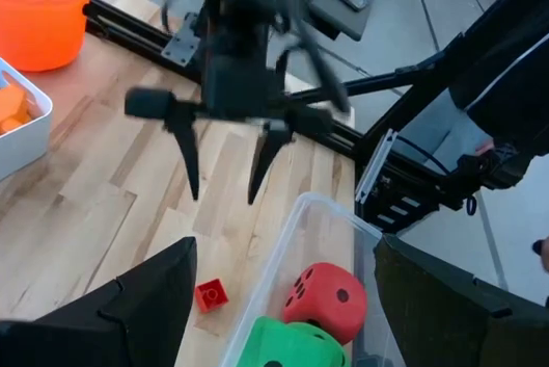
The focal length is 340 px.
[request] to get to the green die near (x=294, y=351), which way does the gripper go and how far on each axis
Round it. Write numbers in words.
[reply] Right by two centimetres, down by seventeen centimetres and forward by thirteen centimetres
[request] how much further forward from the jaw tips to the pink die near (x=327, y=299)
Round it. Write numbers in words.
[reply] Twenty-four centimetres
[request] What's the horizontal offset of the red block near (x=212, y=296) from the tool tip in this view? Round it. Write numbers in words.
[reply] Left by six centimetres
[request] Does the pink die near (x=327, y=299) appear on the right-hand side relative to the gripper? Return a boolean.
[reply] True
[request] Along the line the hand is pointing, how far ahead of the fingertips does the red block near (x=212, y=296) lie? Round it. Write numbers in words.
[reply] Twenty-six centimetres
